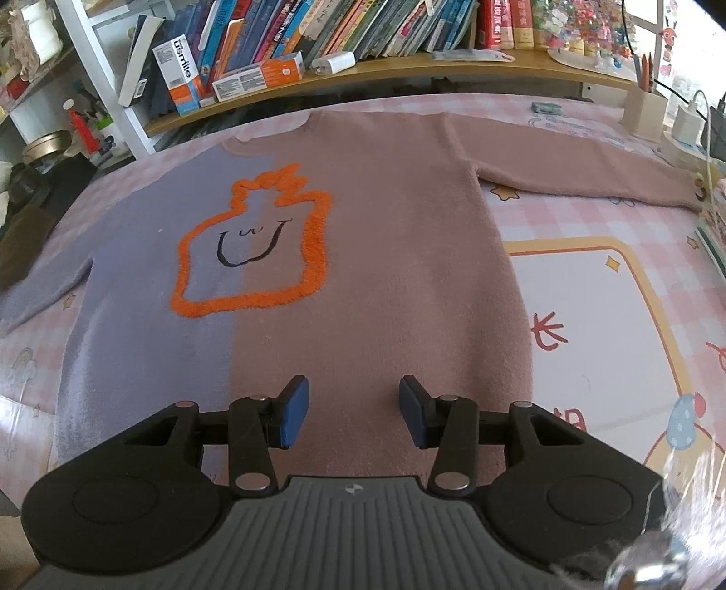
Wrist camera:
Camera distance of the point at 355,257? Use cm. Depth: 23.8cm.
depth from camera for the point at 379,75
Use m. Roughly 0.421m.
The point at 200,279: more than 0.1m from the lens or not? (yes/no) Yes
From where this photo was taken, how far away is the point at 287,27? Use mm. Somewhere near 401mm.
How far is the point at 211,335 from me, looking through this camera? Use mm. Somewhere near 221mm.
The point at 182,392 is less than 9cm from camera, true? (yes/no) No
